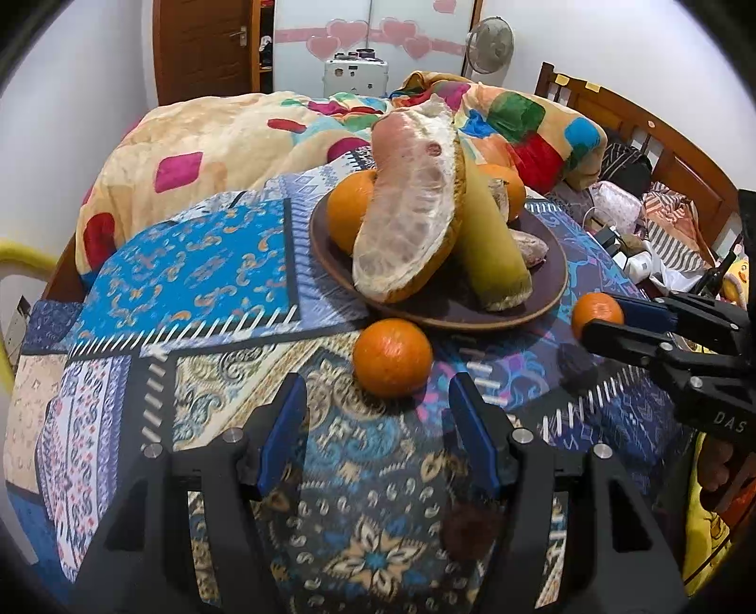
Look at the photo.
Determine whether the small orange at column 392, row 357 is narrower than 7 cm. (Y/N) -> Y.
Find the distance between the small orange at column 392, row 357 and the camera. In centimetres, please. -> 12.0 cm.
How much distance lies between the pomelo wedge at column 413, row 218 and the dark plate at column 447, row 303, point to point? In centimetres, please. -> 5.8 cm.
